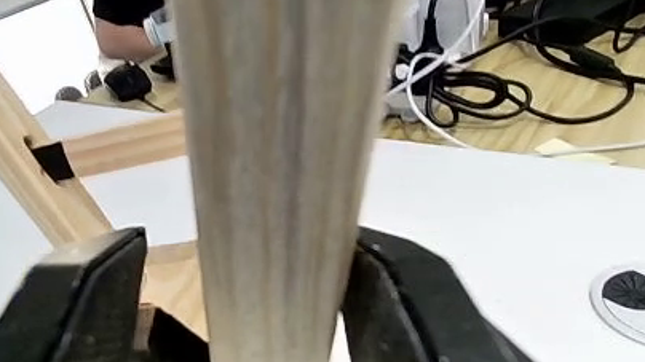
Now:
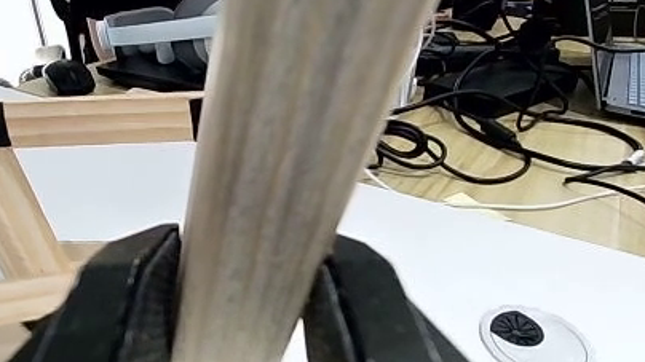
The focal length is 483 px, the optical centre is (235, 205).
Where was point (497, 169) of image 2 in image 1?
[594, 104]
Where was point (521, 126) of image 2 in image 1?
[618, 47]
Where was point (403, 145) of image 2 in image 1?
[479, 96]
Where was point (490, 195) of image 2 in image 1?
[589, 135]
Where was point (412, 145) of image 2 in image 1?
[490, 94]
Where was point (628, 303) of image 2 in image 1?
out of view
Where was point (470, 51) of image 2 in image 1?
out of view
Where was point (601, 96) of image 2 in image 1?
out of view
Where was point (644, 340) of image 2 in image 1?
out of view
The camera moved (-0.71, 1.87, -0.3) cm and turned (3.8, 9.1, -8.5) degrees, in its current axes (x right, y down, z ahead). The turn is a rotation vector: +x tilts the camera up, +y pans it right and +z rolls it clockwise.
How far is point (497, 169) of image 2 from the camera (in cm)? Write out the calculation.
Match in image 1: (594, 104)
Lens distortion: small
Without the rotation = (594, 104) rotated by (-3.8, -9.1, 8.5) degrees = (492, 188)
Disparity in y = 188 − 169 = 19 px
Pixels from centre = 188 − 205 = -17 px
Depth = (focal length × move down − pixels from centre × move ahead) ÷ disparity = (483 × 1.87 − (-17) × (-0.3)) ÷ 19 = (903.21 − 5.1) ÷ 19 = 898.11 ÷ 19 = 47.3 cm
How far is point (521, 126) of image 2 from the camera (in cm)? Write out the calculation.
Match in image 1: (618, 47)
Lens distortion: small
Without the rotation = (618, 47) rotated by (-3.8, -9.1, 8.5) degrees = (516, 142)
Disparity in y = 142 − 126 = 16 px
Pixels from centre = 142 − 205 = -63 px
Depth = (focal length × move down − pixels from centre × move ahead) ÷ disparity = (483 × 1.87 − (-63) × (-0.3)) ÷ 16 = (903.21 − 18.9) ÷ 16 = 884.31 ÷ 16 = 55.3 cm
